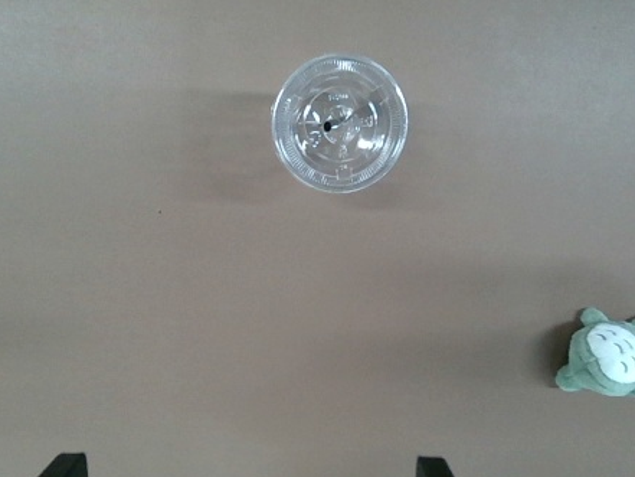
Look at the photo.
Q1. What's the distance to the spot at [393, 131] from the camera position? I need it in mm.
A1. 417 mm

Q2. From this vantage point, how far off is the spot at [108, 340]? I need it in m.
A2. 0.567 m

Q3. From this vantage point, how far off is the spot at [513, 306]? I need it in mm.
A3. 606 mm

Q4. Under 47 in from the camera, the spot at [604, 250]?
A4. yep

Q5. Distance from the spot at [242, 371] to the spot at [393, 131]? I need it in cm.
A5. 31.0 cm

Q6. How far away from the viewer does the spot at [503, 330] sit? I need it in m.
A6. 0.610 m

